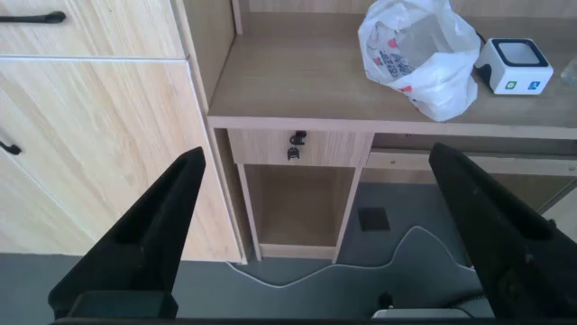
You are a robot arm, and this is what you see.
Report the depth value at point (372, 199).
47.1 inches
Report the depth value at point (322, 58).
26.6 inches
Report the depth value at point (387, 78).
23.2 inches
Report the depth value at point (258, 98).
22.8 inches
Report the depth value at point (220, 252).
36.4 inches
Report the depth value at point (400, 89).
21.3 inches
